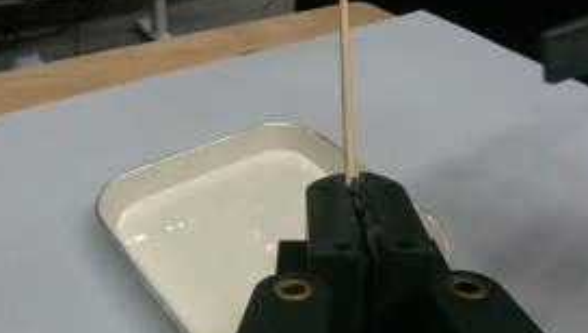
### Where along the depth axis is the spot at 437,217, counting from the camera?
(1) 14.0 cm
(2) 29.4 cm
2

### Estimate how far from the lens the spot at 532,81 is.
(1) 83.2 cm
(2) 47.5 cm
2

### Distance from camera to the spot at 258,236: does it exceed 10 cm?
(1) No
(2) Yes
2

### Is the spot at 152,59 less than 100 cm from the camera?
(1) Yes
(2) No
1

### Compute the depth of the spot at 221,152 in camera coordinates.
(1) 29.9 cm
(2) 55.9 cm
1

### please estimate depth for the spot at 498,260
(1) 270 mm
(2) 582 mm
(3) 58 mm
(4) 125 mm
1

